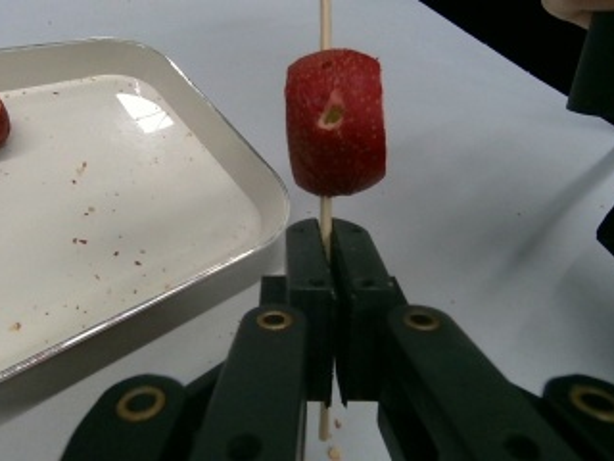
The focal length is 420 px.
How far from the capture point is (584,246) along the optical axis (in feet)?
0.826

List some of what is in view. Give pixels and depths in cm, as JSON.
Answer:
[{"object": "single white tray", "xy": [258, 193], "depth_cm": 19.1}]

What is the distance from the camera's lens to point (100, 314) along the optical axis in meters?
0.140

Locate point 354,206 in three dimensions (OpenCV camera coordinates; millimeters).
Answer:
(24, -12, 217)

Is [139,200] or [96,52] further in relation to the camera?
[96,52]

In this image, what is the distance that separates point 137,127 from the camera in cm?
20.1

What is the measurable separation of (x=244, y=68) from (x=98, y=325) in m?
0.199

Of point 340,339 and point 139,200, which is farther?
point 139,200

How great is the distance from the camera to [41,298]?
137mm

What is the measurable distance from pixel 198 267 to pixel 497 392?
12.8 centimetres

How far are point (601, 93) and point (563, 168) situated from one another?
0.180 metres

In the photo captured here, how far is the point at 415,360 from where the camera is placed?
0.202 ft

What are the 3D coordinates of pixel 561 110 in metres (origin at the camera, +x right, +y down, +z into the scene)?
(0.215, -0.102, 0.366)

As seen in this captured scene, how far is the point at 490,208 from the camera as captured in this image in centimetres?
25.0

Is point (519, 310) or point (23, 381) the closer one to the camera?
point (23, 381)

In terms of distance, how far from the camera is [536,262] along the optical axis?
0.231m

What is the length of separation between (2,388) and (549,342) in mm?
218

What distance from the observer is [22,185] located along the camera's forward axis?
16.1 centimetres
